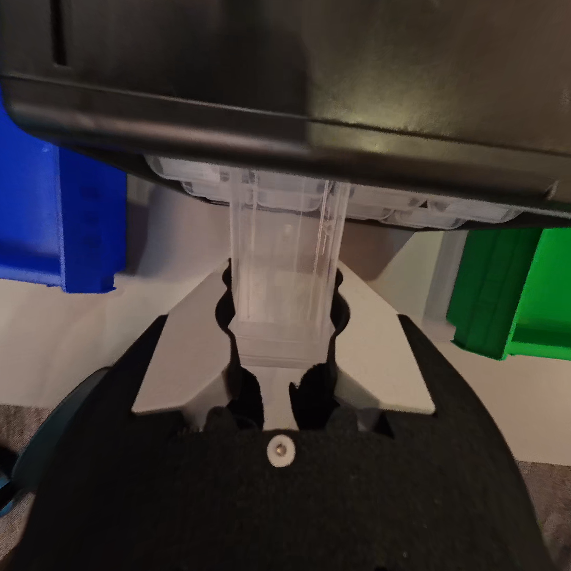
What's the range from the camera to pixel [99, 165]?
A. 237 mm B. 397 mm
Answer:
A.
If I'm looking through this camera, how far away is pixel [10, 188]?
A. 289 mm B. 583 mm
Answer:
A.
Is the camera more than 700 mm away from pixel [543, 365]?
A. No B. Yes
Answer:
A.
